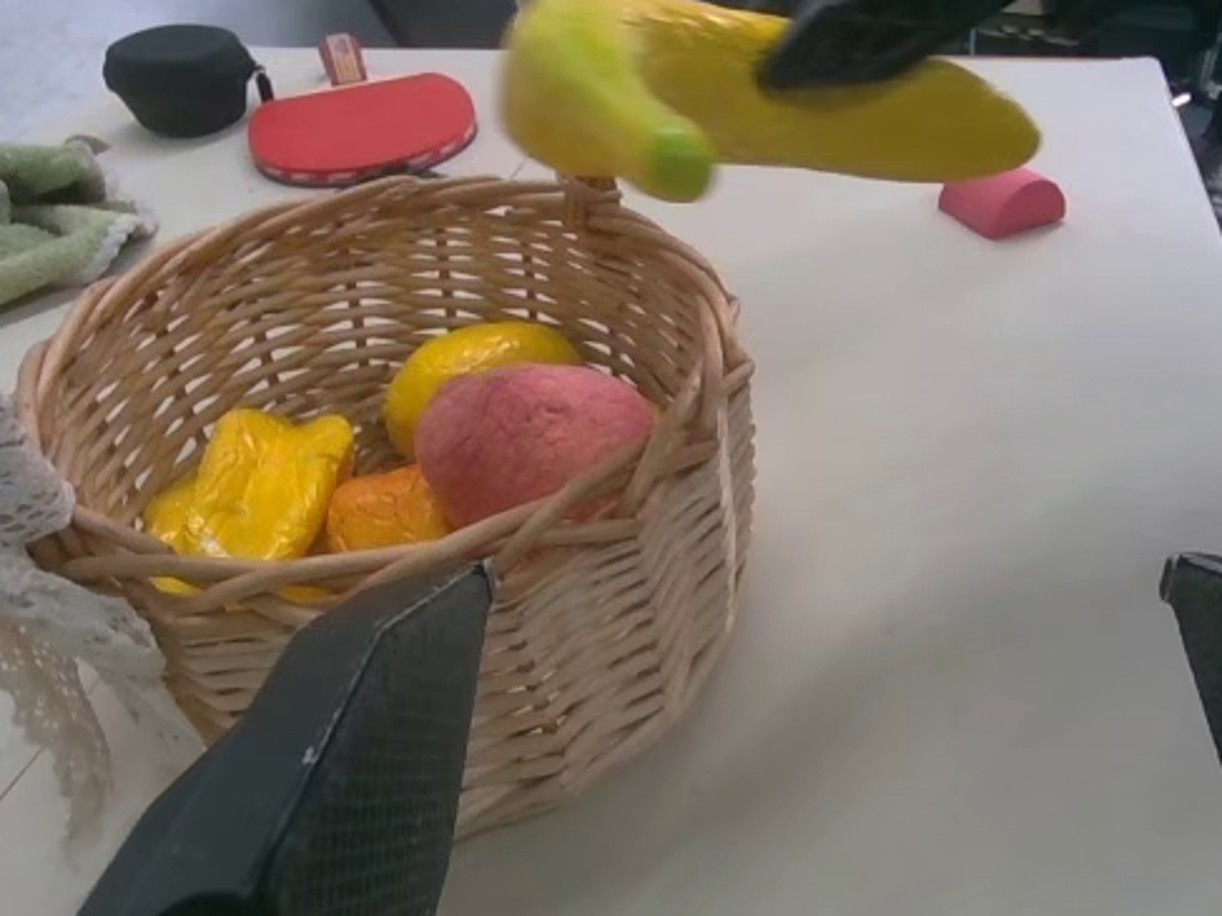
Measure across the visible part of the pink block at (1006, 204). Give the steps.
Actual span ≈ 5.9 cm
Endpoints: (949, 217), (1061, 192)
Span in pixels = √((1061 − 949)² + (217 − 192)²) = 115 px
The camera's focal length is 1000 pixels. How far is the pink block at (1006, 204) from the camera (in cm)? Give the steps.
Distance from the camera = focal length × actual span / span in pixels = 1000 × 5.9 / 115 = 51.3 cm
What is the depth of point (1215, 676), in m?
0.095
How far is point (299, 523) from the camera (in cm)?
31.8
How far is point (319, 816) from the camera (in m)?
0.062
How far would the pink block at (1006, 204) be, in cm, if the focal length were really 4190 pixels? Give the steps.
Distance from the camera = focal length × actual span / span in pixels = 4190 × 5.9 / 115 = 215.0 cm
